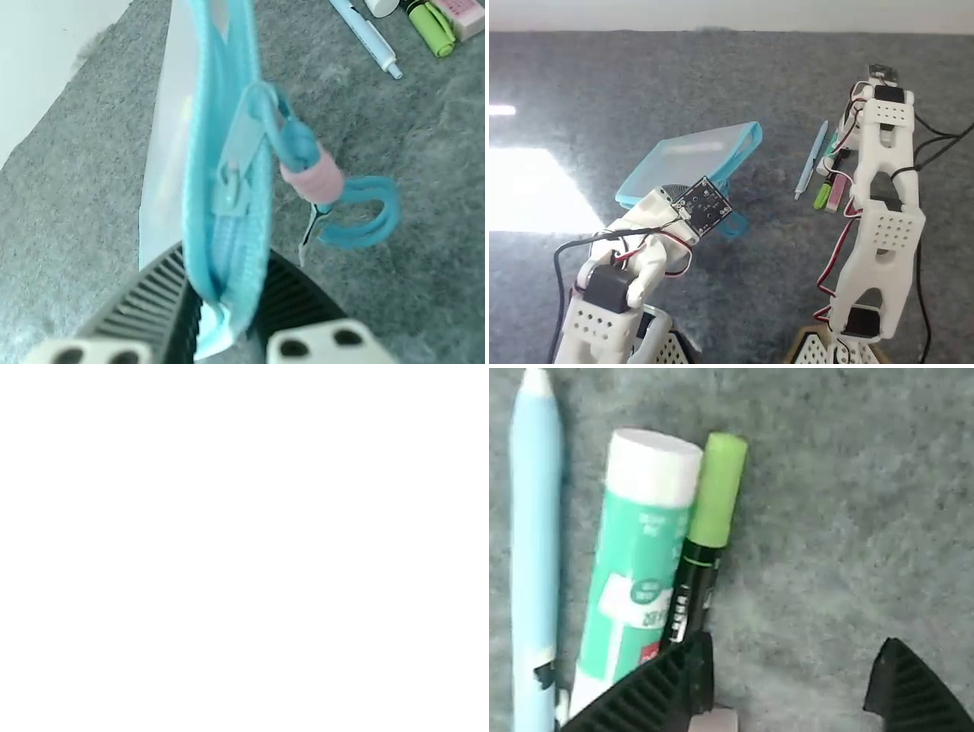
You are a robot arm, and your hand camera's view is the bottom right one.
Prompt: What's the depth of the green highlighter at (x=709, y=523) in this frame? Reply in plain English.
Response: Maybe 12.0 cm.

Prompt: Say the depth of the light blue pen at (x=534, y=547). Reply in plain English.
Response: 12.1 cm or so.

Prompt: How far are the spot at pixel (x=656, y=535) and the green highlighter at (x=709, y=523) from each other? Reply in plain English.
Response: I get 1.3 cm.

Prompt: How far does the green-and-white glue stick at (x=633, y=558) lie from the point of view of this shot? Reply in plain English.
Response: It's about 11.5 cm away.

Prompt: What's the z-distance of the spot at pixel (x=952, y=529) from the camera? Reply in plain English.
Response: The depth is 12.2 cm.

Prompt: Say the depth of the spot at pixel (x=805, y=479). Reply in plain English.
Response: Around 12.1 cm.

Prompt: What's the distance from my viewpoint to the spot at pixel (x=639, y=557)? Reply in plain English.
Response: It's about 11.5 cm away.

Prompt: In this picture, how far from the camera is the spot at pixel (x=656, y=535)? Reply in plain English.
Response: Roughly 11.4 cm from the viewpoint.

